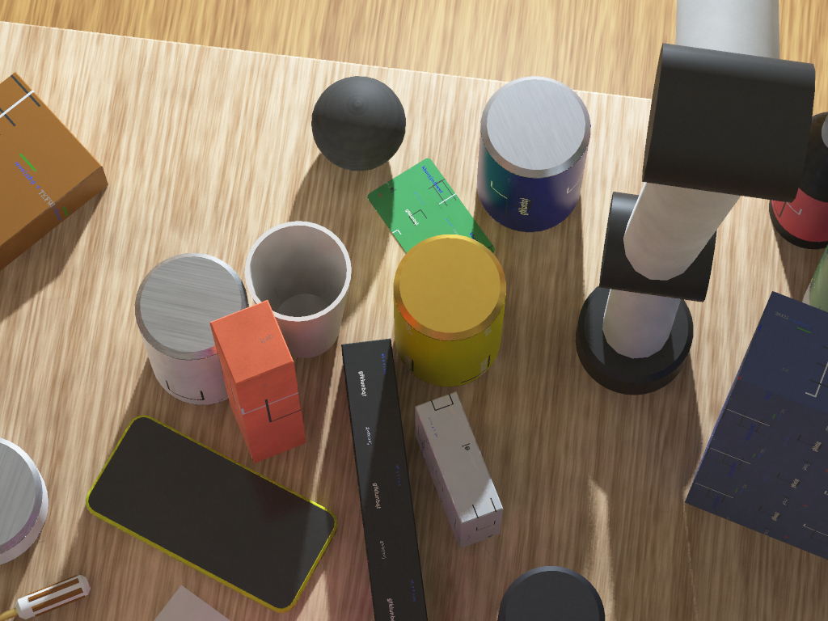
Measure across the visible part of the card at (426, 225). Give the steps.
True size ~ 5.4 cm
Endpoints: (400, 244), (461, 201)
Size in pixels = sqrt((461 - 400)**2 + (244 - 201)**2) = 75 px
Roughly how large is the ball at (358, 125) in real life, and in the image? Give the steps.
True size ~ 6.6 cm
Endpoints: (358, 76), (358, 171)
Size in pixels = 171 - 76 = 95 px
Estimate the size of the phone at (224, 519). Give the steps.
True size ~ 16.1 cm
Endpoints: (108, 458), (315, 568)
Size in pixels = sqrt((315 - 108)**2 + (568 - 458)**2) = 234 px
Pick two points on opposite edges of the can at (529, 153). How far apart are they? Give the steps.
True size ~ 7.2 cm
Endpoints: (480, 145), (585, 163)
Size in pixels = sqrt((585 - 480)**2 + (163 - 145)**2) = 107 px
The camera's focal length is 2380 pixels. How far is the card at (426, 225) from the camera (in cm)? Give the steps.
Distance = focal length * true size / size in pixels = 2380 * 5.4 / 75 = 171.4 cm
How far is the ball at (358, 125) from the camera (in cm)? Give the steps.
Distance = focal length * true size / size in pixels = 2380 * 6.6 / 95 = 165.3 cm
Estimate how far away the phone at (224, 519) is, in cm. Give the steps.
Distance = focal length * true size / size in pixels = 2380 * 16.1 / 234 = 163.8 cm
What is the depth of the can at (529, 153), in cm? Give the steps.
Distance = focal length * true size / size in pixels = 2380 * 7.2 / 107 = 160.1 cm
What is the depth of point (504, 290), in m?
1.560
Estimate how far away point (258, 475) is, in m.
1.621
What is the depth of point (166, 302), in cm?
155.3
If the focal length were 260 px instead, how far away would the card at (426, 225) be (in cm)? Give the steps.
Distance = focal length * true size / size in pixels = 260 * 5.4 / 75 = 18.7 cm
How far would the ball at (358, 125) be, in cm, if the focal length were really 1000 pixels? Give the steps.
Distance = focal length * true size / size in pixels = 1000 * 6.6 / 95 = 69.5 cm
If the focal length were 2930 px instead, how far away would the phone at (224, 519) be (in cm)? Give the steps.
Distance = focal length * true size / size in pixels = 2930 * 16.1 / 234 = 201.6 cm
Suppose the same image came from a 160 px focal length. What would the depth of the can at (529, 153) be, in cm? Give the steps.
Distance = focal length * true size / size in pixels = 160 * 7.2 / 107 = 10.8 cm
